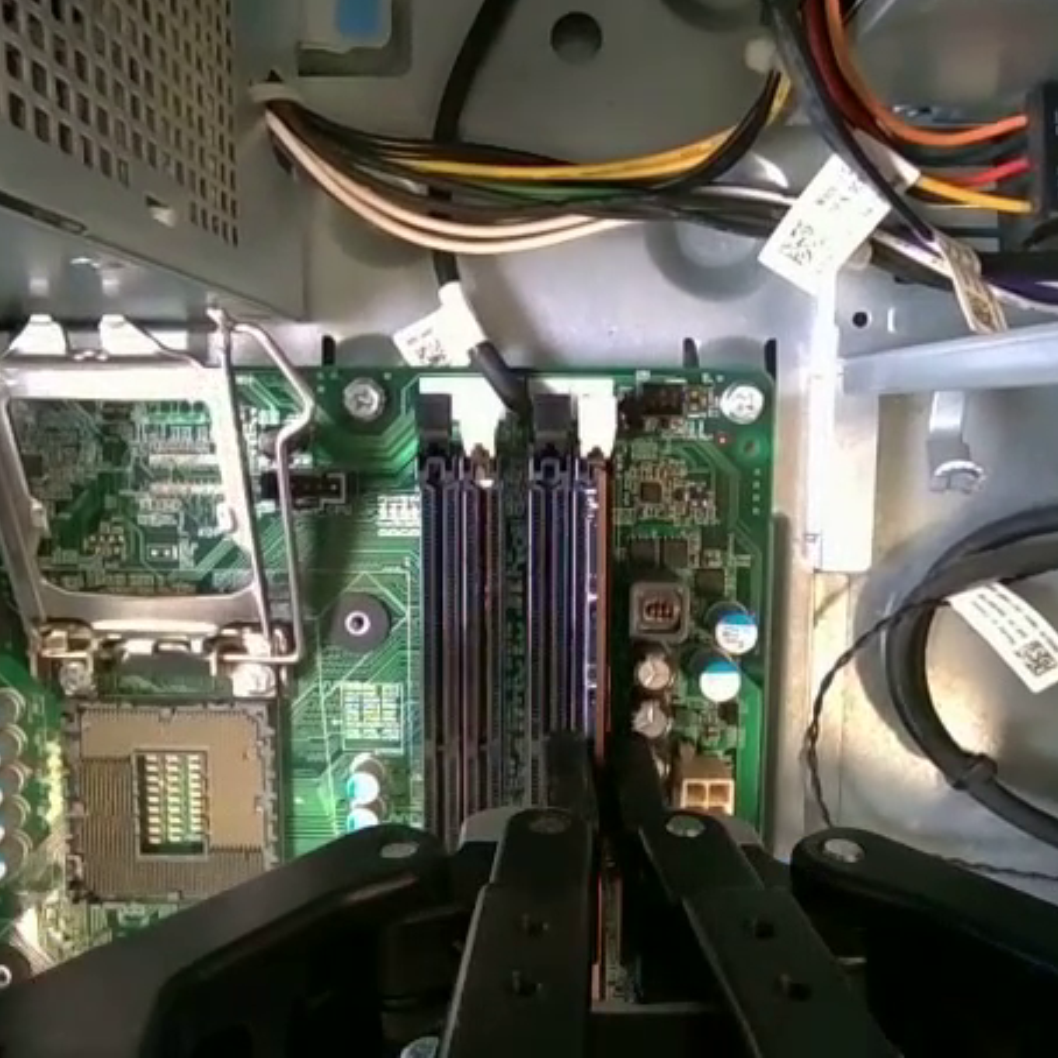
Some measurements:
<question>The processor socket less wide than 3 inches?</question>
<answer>Yes</answer>
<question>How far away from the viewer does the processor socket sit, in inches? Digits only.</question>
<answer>7.2</answer>
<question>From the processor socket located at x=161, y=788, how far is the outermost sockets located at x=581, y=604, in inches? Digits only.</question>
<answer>3.7</answer>
